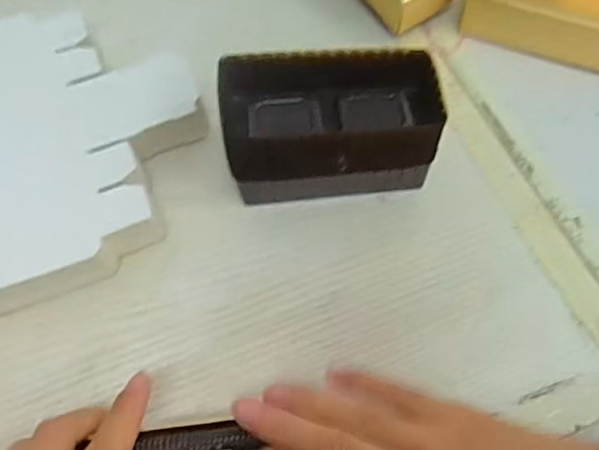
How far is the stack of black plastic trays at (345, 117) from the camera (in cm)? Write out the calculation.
Opposite edges: (220, 126), (444, 126)
True size ≈ 12.6 cm
Size in the image = 444 - 220 = 224 px
Focal length ≈ 570 px
Depth = focal length × true size / size in the image = 570 × 12.6 / 224 = 32.1 cm
